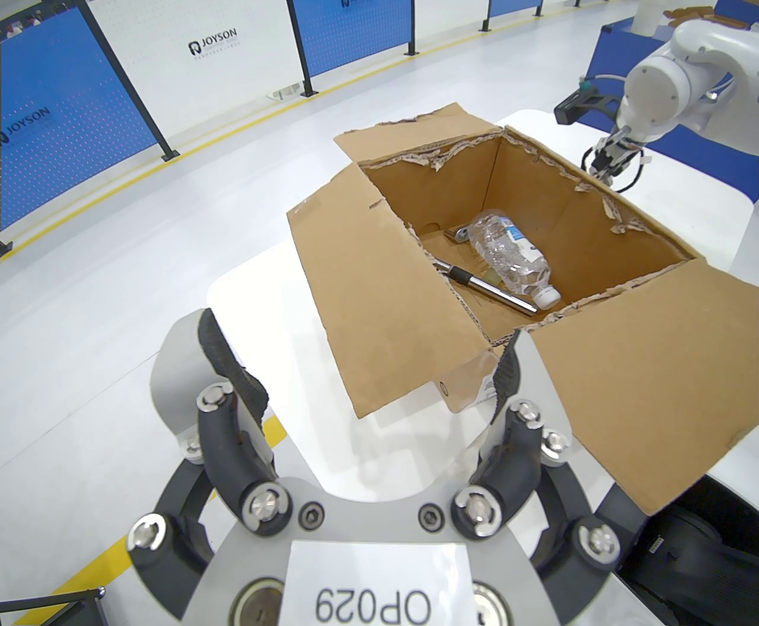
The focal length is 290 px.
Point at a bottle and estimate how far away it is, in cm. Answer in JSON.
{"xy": [496, 240], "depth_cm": 42.9}
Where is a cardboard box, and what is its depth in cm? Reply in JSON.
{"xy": [649, 346], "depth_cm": 19.6}
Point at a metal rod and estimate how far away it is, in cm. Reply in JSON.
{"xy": [109, 55], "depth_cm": 162.9}
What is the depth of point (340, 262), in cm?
29.6
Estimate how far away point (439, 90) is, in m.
2.394
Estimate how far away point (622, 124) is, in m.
0.367
